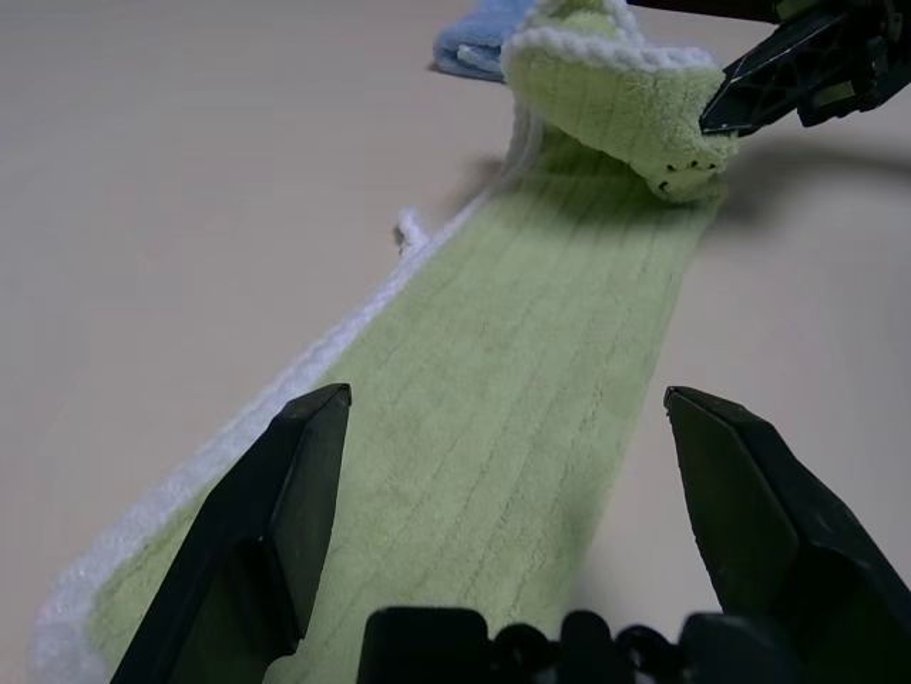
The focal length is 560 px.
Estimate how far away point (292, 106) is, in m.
0.362
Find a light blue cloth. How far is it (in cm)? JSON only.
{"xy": [466, 49], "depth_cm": 37.6}
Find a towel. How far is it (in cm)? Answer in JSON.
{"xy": [498, 362], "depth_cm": 20.7}
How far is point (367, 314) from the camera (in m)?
0.224
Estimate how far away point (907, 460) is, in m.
0.190
